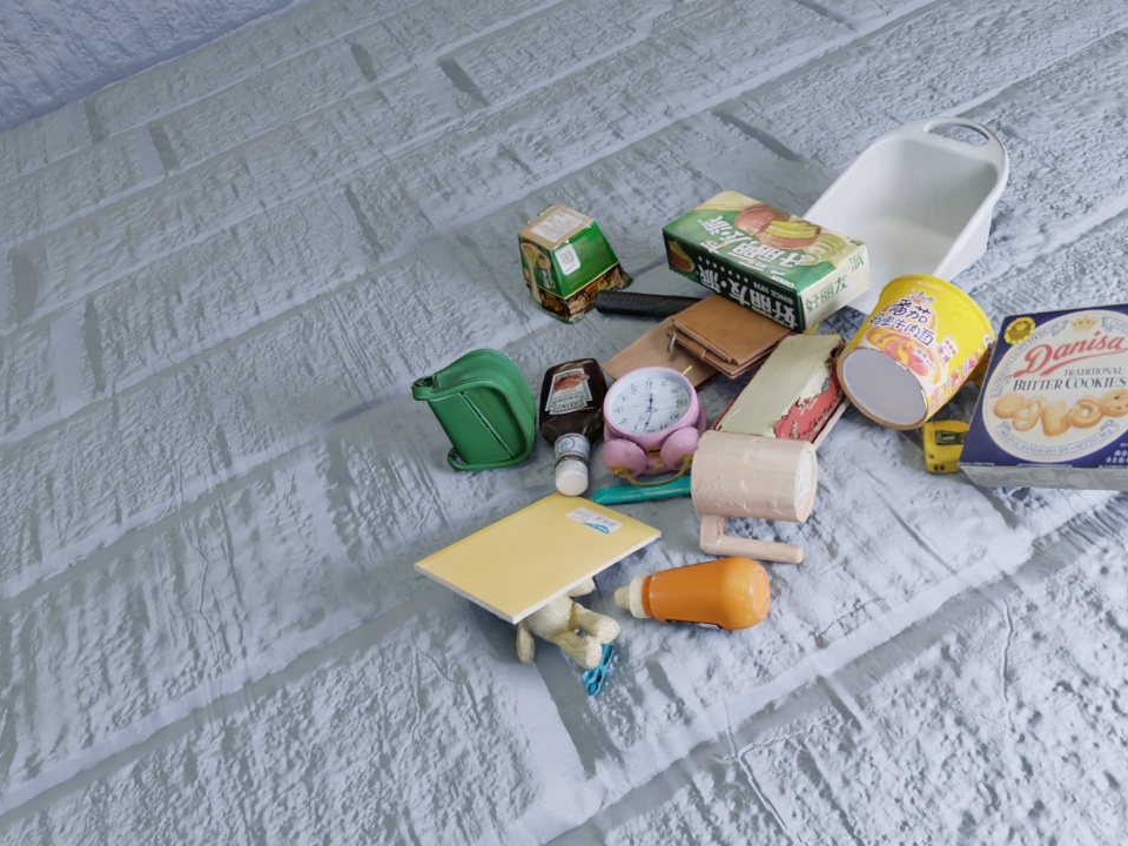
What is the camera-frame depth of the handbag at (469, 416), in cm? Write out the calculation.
Opposite edges: (460, 357), (515, 465)
Physical size parallel to the image plane ≈ 13.8 cm
Apparent size = sqrt((515 - 460)^2 + (465 - 357)^2) = 121 px
Focal length ≈ 1080 px
Distance from the camera = focal length * physical size / apparent size = 1080 * 13.8 / 121 = 123.2 cm
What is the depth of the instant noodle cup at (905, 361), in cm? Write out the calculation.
Opposite edges: (960, 289), (860, 412)
Physical size parallel to the image plane ≈ 16.3 cm
Apparent size = sqrt((960 - 860)^2 + (412 - 289)^2) = 159 px
Distance from the camera = focal length * physical size / apparent size = 1080 * 16.3 / 159 = 110.7 cm
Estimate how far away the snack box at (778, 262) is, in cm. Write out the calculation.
Opposite edges: (670, 223), (856, 297)
Physical size parallel to the image plane ≈ 23.6 cm
Apparent size = sqrt((856 - 670)^2 + (297 - 223)^2) = 200 px
Distance from the camera = focal length * physical size / apparent size = 1080 * 23.6 / 200 = 127.4 cm
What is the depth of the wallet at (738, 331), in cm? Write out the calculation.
Opposite edges: (679, 312), (764, 357)
Physical size parallel to the image plane ≈ 11.1 cm
Apparent size = sqrt((764 - 679)^2 + (357 - 312)^2) = 96 px
Distance from the camera = focal length * physical size / apparent size = 1080 * 11.1 / 96 = 124.9 cm
